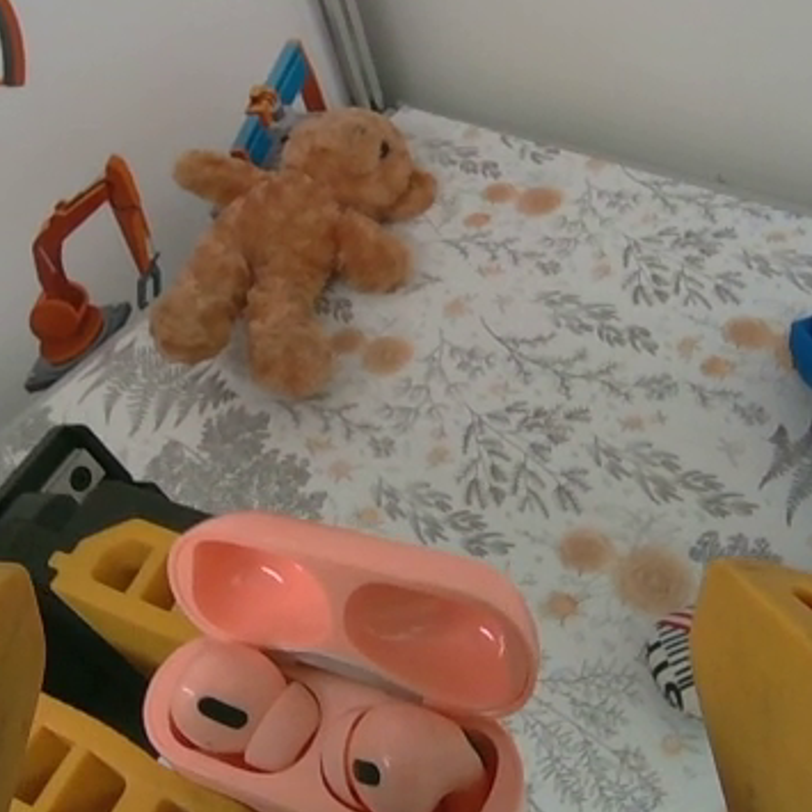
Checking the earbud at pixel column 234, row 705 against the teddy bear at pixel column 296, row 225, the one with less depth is the earbud.
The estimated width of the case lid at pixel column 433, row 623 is 2.0 centimetres.
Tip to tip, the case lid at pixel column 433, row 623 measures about 5.9 centimetres.
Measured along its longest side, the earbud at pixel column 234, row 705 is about 2.2 centimetres.
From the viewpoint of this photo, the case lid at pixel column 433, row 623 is 13.2 centimetres away.
